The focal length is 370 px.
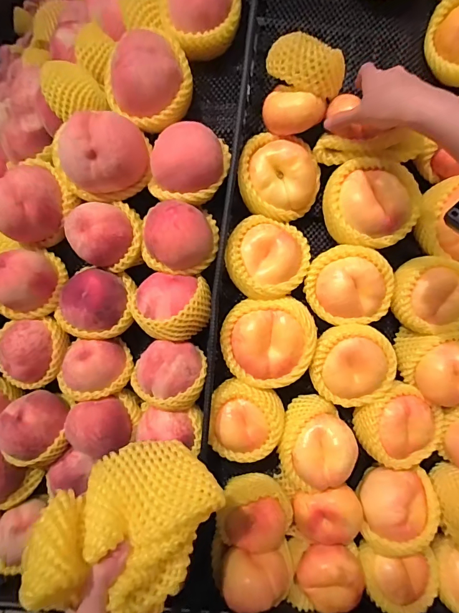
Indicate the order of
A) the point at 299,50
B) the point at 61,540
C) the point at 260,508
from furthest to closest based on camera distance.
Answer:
the point at 260,508, the point at 299,50, the point at 61,540

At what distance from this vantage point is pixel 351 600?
0.444 meters

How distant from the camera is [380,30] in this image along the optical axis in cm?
47.4

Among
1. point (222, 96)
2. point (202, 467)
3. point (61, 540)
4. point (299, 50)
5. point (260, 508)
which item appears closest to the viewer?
point (61, 540)

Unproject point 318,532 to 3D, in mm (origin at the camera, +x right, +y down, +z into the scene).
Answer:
(109, 276, 454)

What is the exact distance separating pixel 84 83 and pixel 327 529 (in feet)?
2.074

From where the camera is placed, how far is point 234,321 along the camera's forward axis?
1.501ft

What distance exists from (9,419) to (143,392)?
16.3 cm

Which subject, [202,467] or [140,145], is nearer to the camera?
[202,467]

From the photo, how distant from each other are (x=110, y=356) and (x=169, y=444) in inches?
7.05

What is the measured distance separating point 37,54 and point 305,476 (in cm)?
75.4

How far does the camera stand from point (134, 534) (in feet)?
0.929

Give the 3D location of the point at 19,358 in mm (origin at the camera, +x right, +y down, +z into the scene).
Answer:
(-252, 63, 445)

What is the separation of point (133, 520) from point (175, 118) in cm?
43.6

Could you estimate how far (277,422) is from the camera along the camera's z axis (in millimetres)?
446

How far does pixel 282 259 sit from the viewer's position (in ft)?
1.454

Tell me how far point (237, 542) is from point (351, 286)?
342 mm

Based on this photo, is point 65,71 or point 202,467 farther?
point 65,71

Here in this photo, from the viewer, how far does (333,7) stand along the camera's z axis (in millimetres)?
476

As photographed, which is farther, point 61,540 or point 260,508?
point 260,508

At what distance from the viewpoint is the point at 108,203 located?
17.94 inches

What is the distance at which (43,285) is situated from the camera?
0.463 meters

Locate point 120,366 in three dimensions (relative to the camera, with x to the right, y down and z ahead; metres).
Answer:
(-0.140, 0.077, 0.476)
